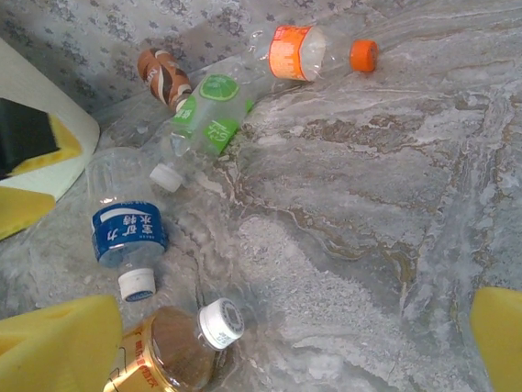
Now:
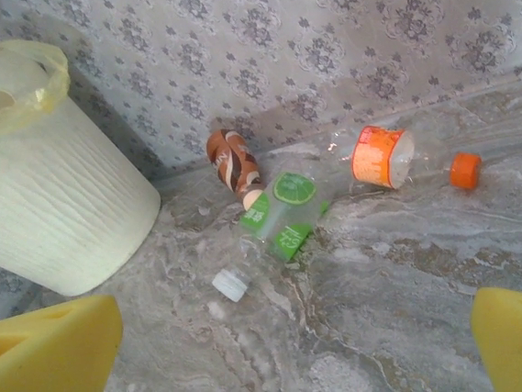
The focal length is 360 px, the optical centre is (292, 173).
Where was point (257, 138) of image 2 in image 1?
[189, 58]
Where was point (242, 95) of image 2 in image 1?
[167, 11]
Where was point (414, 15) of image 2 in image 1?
out of view
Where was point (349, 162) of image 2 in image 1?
[267, 59]
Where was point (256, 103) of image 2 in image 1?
[182, 20]
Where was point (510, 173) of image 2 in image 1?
[401, 55]
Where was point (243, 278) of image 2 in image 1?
[178, 170]
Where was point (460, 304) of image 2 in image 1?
[355, 159]
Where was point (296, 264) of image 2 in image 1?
[226, 156]
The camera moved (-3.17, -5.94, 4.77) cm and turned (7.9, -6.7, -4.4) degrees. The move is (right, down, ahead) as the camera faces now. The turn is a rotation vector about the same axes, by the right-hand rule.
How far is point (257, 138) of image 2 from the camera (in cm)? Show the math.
Match in image 1: (189, 58)
Lens distortion: small
With the camera's turn undone = (189, 58) rotated by (-7.9, 6.7, 4.4) degrees = (243, 107)
Disparity in y = 107 - 138 = -31 px
Pixels from centre = 107 - 173 = -66 px
Depth = (focal length * move down - pixels from centre * move ahead) / disparity = (360 * (-5.94) - (-66) * 4.77) / (-31) = (-2138.4 - (-314.82)) / (-31) = -1823.58 / (-31) = 58.8 cm
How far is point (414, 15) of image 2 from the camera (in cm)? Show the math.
Match in image 1: out of view, so can't triangulate
Depth by eye ≈ 38.9 cm
